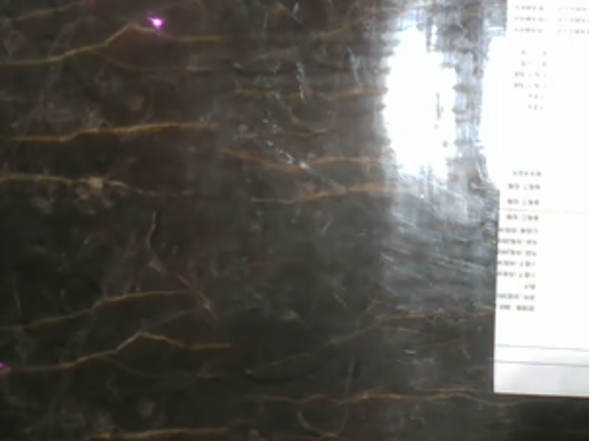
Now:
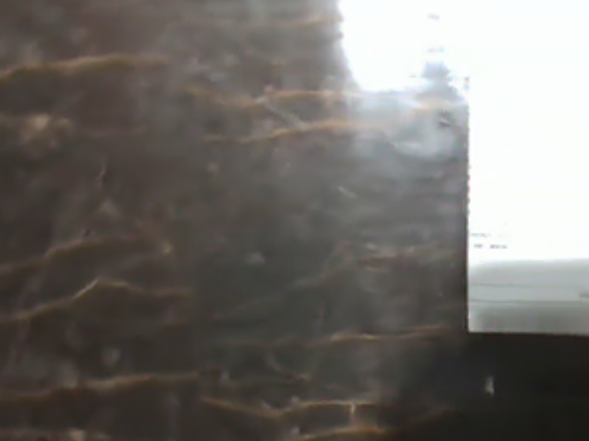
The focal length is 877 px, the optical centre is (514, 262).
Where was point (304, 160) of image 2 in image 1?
[340, 222]
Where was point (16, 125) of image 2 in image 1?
[73, 185]
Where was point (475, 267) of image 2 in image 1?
[502, 328]
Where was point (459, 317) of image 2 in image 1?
[485, 378]
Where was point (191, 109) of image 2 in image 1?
[237, 173]
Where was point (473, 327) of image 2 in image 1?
[498, 388]
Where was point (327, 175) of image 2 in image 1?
[361, 237]
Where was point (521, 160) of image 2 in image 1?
[549, 224]
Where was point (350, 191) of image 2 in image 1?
[383, 252]
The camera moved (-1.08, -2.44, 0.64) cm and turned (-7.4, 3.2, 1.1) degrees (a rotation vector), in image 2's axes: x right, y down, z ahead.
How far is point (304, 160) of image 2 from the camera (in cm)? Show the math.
In image 1: (340, 222)
Lens distortion: small
With the camera's turn undone = (340, 222) rotated by (7.4, -3.2, -1.1) degrees = (284, 110)
Shift in y = 110 - 160 = -50 px
Pixels from centre = 110 - 262 = -152 px
Depth = (focal length * move down - pixels from centre * move ahead) / shift = (877 * (-2.44) - (-152) * 0.64) / (-50) = (-2139.88 - (-97.28)) / (-50) = -2042.6 / (-50) = 40.9 cm
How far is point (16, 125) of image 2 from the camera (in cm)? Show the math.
In image 1: (73, 185)
Lens distortion: small
With the camera's turn undone = (73, 185) rotated by (7.4, -3.2, -1.1) degrees = (-2, 74)
Shift in y = 74 - 125 = -51 px
Pixels from centre = 74 - 262 = -188 px
Depth = (focal length * move down - pixels from centre * move ahead) / shift = (877 * (-2.44) - (-188) * 0.64) / (-51) = (-2139.88 - (-120.32)) / (-51) = -2019.56 / (-51) = 39.6 cm
